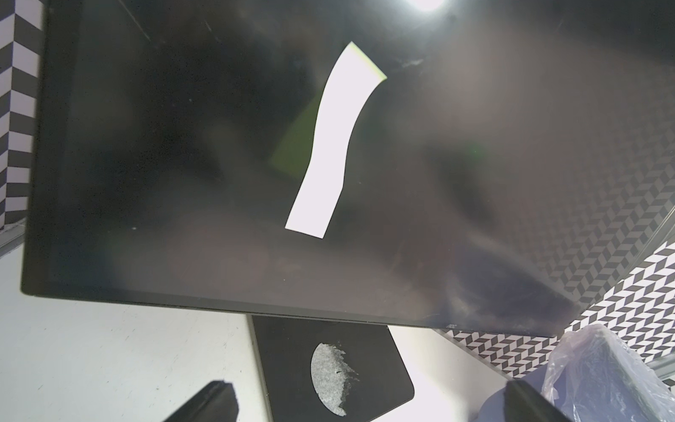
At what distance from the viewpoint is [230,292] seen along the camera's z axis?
0.541 ft

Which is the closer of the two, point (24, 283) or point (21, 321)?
point (24, 283)

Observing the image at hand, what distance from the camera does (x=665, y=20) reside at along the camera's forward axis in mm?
161

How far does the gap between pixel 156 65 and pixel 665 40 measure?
276 mm

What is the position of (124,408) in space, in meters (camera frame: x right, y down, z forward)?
(-0.187, 0.162, 0.250)

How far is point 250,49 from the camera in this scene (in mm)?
108

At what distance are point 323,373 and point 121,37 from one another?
0.384 m

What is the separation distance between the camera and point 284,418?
1.030 ft

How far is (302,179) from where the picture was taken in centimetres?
14.2

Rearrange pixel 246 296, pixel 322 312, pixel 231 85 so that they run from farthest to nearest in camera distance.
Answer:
pixel 322 312
pixel 246 296
pixel 231 85

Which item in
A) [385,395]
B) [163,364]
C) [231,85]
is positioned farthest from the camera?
[385,395]

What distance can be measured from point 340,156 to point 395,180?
39 mm

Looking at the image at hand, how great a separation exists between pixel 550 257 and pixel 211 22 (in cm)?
32.8

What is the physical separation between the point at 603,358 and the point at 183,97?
21.16 inches

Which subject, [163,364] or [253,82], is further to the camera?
[163,364]

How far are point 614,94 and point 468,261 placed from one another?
0.141 m

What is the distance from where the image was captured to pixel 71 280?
12.7 centimetres

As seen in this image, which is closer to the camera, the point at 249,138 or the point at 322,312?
the point at 249,138

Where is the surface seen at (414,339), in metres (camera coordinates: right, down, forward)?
(0.154, 0.241, 0.559)

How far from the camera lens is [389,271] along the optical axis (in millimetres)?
206

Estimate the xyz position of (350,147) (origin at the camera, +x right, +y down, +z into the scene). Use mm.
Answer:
(7, -29, 142)

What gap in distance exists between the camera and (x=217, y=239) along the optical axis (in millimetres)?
143

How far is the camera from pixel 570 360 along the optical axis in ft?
1.303
